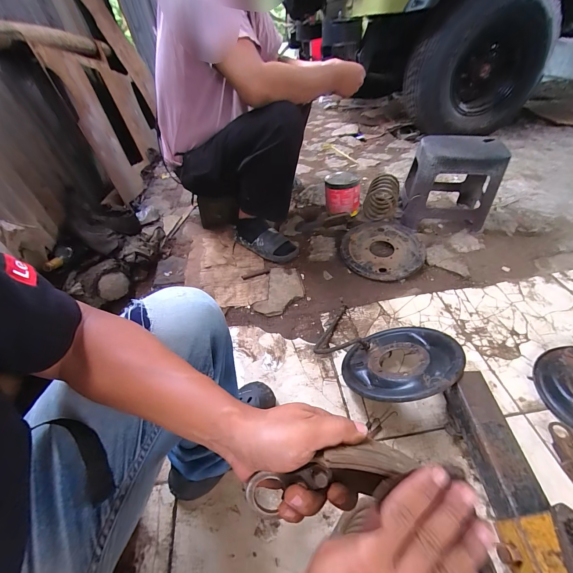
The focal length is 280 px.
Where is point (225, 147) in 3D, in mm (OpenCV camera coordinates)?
(-176, -401, 820)

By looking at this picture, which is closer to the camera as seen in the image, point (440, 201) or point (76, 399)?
point (76, 399)

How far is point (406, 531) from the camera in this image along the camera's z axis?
0.197 m

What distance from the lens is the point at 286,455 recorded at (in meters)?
0.226

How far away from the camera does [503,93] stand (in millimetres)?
1512

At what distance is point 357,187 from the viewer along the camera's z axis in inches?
45.83

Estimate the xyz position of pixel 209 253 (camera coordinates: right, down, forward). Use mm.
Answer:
(-306, -131, 1136)

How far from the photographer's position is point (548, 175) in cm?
144.0

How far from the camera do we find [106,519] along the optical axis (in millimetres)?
301

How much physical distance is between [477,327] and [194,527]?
87.9cm

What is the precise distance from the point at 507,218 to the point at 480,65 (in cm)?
82.1

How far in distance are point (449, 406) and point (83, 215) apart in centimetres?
128.0

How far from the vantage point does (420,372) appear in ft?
2.060

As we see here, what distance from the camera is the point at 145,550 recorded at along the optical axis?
546mm

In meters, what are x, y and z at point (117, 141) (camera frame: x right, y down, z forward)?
(-0.792, -0.678, 1.334)

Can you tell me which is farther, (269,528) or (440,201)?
(440,201)

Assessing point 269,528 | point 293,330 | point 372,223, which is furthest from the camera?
point 372,223

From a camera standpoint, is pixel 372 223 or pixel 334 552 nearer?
pixel 334 552

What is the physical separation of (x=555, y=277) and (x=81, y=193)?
1694 mm

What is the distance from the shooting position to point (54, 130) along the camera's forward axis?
102.3 cm

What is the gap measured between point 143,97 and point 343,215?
149.6 centimetres

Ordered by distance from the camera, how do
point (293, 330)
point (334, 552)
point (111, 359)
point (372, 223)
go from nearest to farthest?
1. point (334, 552)
2. point (111, 359)
3. point (293, 330)
4. point (372, 223)

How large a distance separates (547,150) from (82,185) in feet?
7.639
